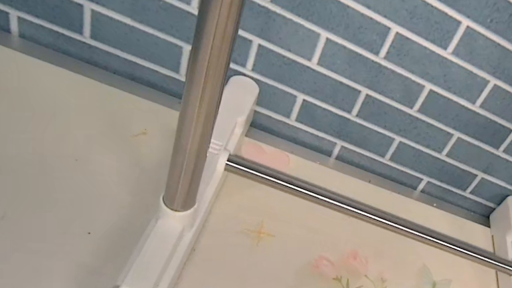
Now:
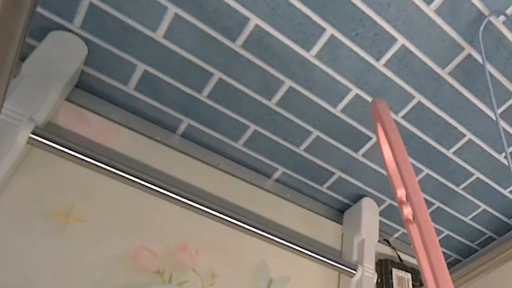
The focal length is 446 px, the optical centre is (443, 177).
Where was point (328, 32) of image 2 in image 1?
[463, 25]
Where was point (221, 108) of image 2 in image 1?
[369, 125]
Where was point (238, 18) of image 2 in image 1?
[380, 30]
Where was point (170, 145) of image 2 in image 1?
[329, 166]
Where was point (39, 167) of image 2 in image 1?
[233, 191]
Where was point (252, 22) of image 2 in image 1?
[393, 31]
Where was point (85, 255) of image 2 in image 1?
[278, 265]
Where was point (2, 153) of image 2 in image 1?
[210, 177]
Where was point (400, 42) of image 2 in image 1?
out of view
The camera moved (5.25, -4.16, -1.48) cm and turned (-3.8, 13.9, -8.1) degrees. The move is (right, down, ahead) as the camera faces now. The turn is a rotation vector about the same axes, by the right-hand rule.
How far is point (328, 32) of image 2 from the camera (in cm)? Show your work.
Same point in image 1: (463, 25)
Lens distortion: small, but non-square pixels can throw off triangulation
Depth ≈ 46.0 cm
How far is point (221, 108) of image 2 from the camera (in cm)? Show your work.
Same point in image 1: (369, 125)
Lens distortion: small
Corrected for the turn = (369, 125) rotated by (3.8, -13.9, 8.1) degrees = (261, 71)
Disparity in x = 261 − 221 = 40 px
Pixels from centre = 261 − 443 = -182 px
Depth = (focal length × move right − pixels from centre × move ahead) / disparity = (446 × 5.25 − (-182) × (-1.48)) / 40 = (2341.5 − 269.36) / 40 = 2072.14 / 40 = 51.8 cm
